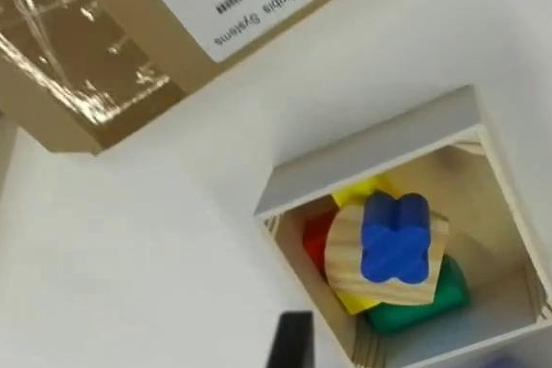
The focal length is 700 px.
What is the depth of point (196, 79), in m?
0.353
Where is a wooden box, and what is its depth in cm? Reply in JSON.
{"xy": [425, 147], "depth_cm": 35.3}
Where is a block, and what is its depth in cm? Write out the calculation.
Pixel: (391, 319)
Endpoints: (381, 334), (463, 275)
Span in the image = sqrt((463 - 381)^2 + (334 - 275)^2) = 101 px
True span: about 6.5 cm
Depth = focal length * true span / span in the image = 700 * 6.5 / 101 = 45.0 cm
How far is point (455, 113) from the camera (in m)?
0.370
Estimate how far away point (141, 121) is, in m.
0.362
